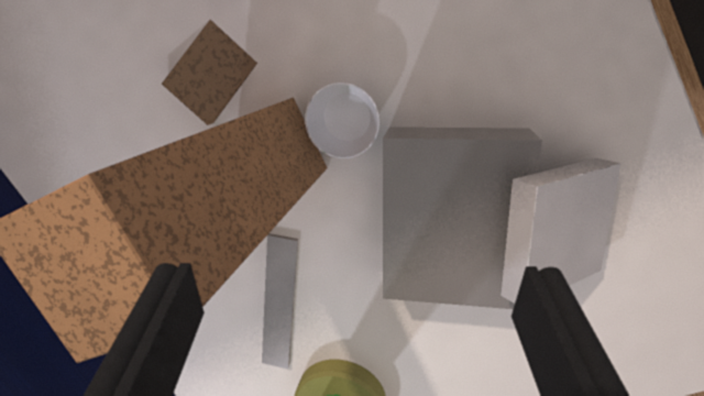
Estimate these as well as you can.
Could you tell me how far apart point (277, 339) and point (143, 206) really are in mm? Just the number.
294
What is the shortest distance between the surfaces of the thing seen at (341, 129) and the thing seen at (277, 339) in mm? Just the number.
92
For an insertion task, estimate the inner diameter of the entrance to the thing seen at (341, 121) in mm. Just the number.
54
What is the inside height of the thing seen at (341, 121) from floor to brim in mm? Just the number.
20
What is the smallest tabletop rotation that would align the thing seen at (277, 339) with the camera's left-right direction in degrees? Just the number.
84
